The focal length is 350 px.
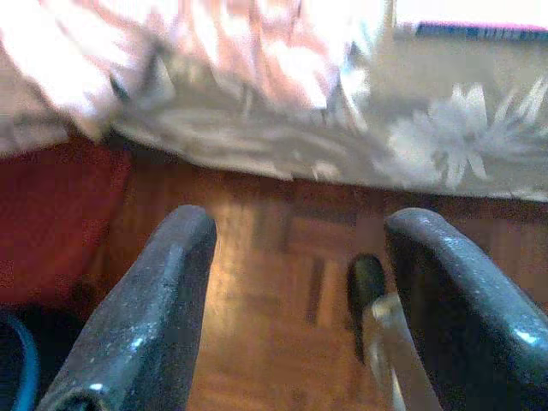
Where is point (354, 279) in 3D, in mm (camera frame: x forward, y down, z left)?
(641, 138, -152)

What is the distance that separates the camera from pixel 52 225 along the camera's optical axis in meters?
0.58

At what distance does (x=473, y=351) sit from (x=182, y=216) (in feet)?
0.23

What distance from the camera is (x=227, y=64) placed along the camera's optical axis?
0.30 meters

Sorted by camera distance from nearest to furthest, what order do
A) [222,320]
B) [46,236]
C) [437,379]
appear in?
[437,379]
[46,236]
[222,320]

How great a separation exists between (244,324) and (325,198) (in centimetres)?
29.5

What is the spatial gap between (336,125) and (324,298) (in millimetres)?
410

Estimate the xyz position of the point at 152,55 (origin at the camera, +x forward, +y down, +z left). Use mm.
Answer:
(279, -122, 96)

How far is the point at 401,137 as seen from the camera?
361mm

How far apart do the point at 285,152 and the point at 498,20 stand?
0.841 feet

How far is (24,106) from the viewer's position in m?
0.32

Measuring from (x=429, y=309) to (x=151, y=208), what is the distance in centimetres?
69.0

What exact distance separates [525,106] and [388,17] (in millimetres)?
148

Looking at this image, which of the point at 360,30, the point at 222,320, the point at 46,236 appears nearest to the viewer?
the point at 360,30

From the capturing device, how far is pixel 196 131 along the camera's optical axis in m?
0.43

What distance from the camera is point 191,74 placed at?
0.32 m

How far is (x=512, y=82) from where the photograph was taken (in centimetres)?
28.1

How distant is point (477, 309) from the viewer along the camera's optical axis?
0.198ft

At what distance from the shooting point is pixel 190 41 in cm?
28.4

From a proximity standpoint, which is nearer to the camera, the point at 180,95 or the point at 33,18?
the point at 33,18

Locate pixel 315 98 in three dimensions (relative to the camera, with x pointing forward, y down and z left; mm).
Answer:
(299, -93, -38)

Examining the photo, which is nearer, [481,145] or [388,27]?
[388,27]
